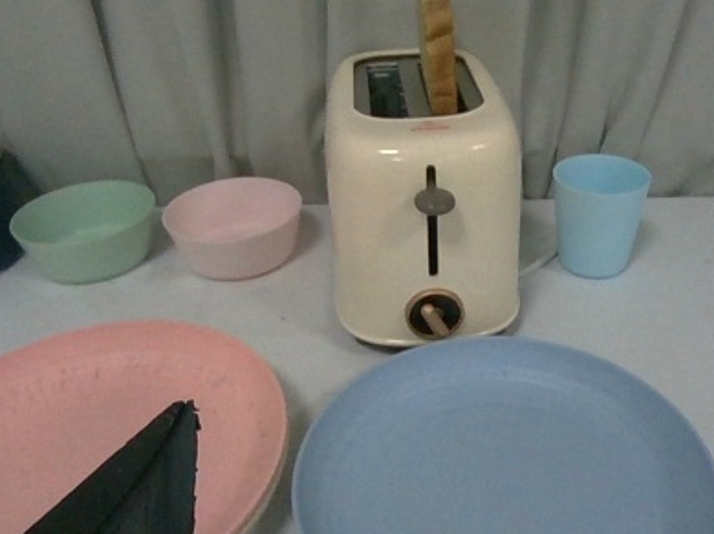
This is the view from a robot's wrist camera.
1. Please say distance from gripper finger tip until the blue plate at (508, 503). I need it in centimeters. Leave out the unit.
33
